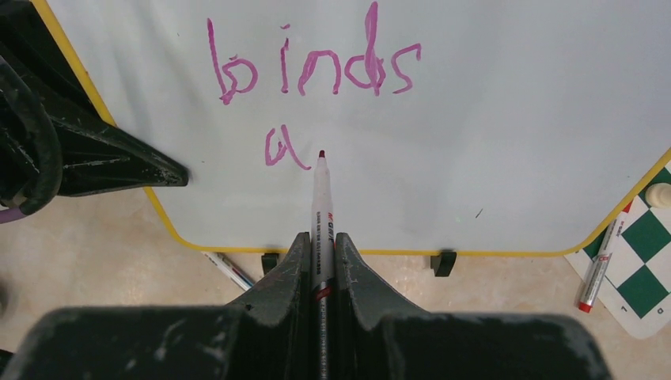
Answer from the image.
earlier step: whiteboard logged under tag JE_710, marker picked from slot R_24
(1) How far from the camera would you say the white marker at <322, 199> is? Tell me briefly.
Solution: That's 159mm.
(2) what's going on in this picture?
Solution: a black gripper is holding a marker over a yellow-edged whiteboard with pink handwriting on it, with more markers and part of a green and white checkered board nearby.
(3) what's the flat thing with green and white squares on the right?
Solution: a checkered game board
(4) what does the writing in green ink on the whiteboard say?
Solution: the writing is actually pink, and it looks like "binds" with an "a" below it.
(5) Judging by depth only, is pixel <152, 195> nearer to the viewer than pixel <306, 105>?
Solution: No
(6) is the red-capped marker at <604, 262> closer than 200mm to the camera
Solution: No
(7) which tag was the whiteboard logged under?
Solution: JE_710
